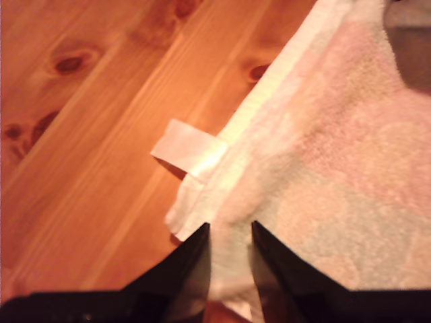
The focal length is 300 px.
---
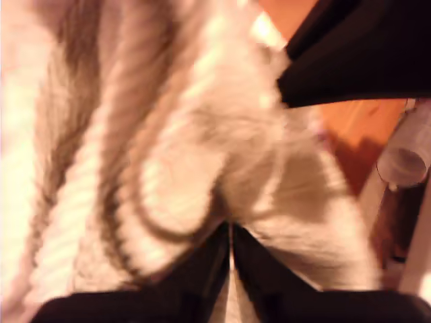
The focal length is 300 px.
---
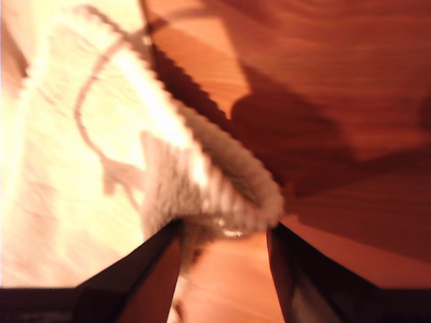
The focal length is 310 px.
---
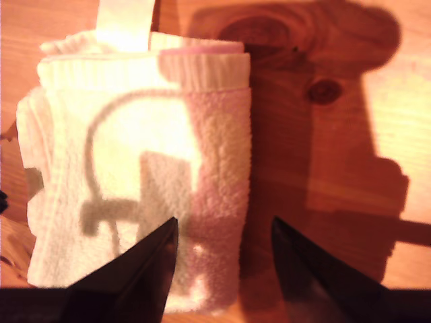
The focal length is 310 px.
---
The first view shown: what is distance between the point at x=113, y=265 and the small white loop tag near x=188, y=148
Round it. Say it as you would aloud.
eight centimetres

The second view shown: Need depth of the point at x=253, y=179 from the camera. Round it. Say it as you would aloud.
twelve centimetres

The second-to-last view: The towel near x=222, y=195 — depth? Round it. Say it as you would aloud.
twelve centimetres

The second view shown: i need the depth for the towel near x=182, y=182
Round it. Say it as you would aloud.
twelve centimetres

